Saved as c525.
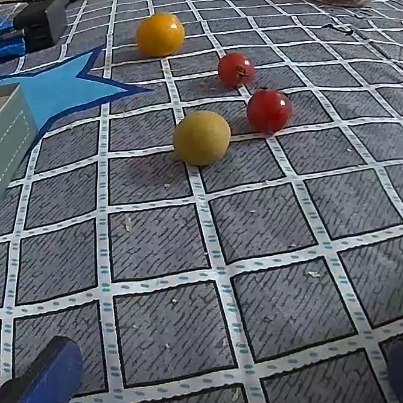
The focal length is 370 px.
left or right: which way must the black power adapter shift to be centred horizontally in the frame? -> Right.
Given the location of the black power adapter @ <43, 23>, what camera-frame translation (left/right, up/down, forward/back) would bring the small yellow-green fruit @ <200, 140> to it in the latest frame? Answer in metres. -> Left: 0.161 m / up: 0.154 m / forward: 0.111 m.
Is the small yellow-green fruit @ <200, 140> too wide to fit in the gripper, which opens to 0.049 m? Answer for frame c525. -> Nope.
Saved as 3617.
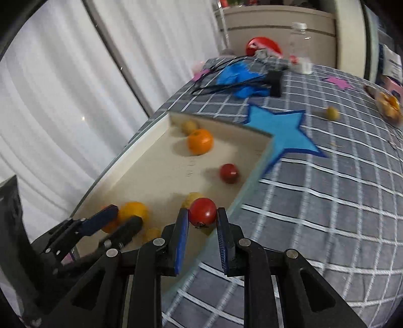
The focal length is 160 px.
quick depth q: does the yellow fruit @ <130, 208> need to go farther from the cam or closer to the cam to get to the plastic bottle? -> Farther.
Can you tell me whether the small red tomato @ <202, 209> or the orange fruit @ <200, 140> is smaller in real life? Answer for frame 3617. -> The small red tomato.
